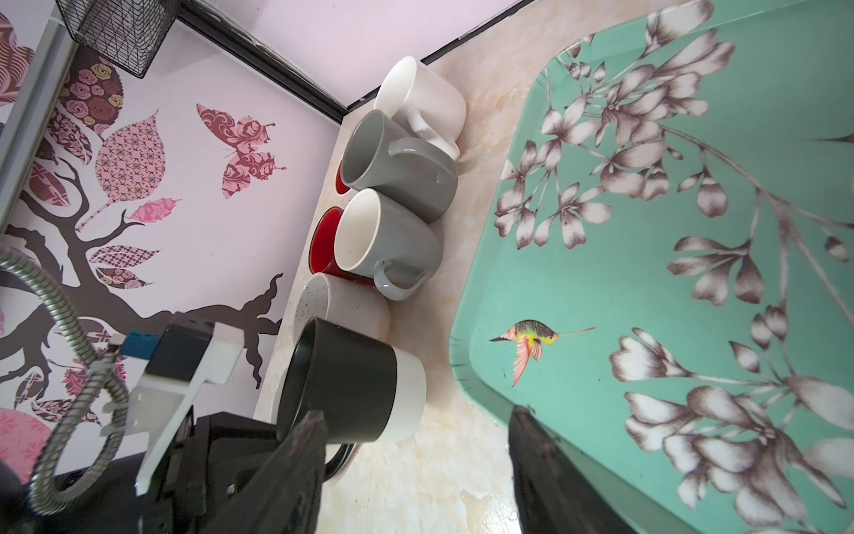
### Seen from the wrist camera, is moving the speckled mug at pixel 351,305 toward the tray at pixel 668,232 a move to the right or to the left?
right

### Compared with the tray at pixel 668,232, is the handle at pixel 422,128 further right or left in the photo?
left

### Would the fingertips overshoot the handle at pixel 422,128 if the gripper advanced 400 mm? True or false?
true

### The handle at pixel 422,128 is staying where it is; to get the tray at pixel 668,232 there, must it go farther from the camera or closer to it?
farther

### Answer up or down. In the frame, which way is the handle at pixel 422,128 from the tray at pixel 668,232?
up

